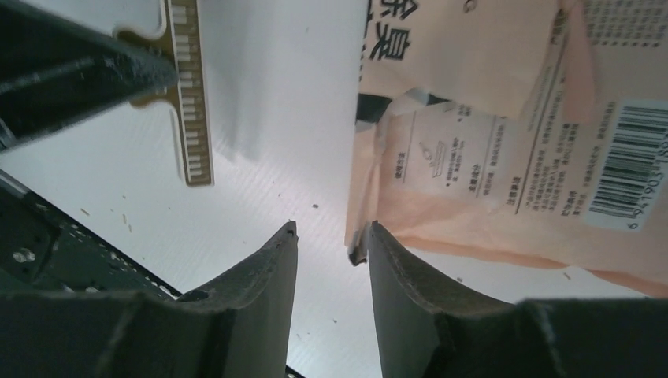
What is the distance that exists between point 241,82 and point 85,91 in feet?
0.32

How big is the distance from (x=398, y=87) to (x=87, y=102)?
0.17m

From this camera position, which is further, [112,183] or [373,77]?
[112,183]

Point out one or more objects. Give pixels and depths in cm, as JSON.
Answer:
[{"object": "pink bag", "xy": [473, 94], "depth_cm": 19.9}]

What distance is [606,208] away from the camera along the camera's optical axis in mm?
194

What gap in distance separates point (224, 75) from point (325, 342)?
9.16 inches

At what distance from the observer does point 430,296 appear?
73 millimetres

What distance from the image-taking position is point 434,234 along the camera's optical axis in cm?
23.9

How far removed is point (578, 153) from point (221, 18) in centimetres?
24.2

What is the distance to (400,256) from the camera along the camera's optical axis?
0.336 ft

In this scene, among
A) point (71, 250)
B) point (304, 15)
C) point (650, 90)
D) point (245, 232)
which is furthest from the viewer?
point (71, 250)

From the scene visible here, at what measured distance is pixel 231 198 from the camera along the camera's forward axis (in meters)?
0.27

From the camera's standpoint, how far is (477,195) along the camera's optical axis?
220mm

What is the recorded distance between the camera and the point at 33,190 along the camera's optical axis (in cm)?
29.5

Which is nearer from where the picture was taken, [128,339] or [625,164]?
[128,339]

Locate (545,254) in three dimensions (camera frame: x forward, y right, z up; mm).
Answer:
(221, 137, -43)

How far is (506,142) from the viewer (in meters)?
0.21

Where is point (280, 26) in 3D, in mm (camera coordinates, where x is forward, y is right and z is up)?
(227, -38, 109)
